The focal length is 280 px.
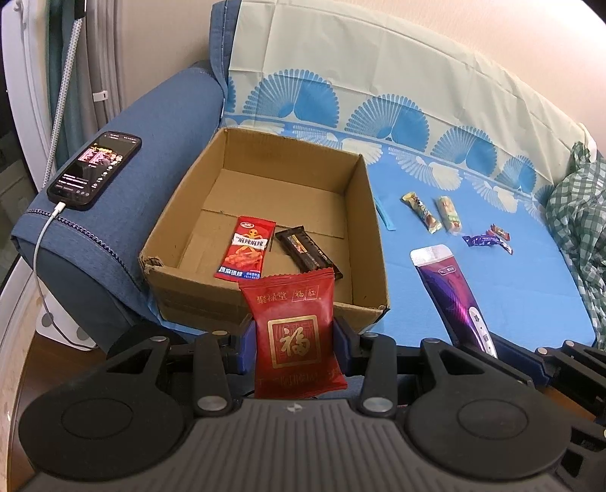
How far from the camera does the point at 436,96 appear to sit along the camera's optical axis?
0.676m

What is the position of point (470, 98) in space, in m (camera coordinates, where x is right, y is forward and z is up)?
(0.545, 0.662, 0.487)

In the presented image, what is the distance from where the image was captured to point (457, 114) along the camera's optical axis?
2.299 ft

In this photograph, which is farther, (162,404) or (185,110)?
(185,110)

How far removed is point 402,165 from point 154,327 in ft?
2.459

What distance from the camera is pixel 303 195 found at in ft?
1.804

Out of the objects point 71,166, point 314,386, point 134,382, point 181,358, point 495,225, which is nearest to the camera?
point 134,382

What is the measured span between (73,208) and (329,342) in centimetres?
31.3

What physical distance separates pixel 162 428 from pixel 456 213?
2.420ft

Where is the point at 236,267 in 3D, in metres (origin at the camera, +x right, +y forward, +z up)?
(-0.086, 0.397, -0.020)

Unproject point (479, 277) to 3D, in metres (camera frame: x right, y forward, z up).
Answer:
(0.409, 0.534, -0.055)

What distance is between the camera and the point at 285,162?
0.533 meters

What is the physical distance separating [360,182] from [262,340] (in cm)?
40.7

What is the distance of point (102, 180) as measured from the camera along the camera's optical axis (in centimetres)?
28.0

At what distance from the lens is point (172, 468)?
37mm

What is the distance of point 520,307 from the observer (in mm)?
497

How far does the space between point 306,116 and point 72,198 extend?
2.137 feet

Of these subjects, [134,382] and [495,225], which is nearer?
[134,382]

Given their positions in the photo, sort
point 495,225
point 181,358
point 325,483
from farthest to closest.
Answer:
1. point 495,225
2. point 181,358
3. point 325,483

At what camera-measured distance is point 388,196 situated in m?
0.649

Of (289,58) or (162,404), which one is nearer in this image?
(162,404)

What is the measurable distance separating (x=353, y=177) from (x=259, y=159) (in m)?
0.189

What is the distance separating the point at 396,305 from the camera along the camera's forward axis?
45.3cm
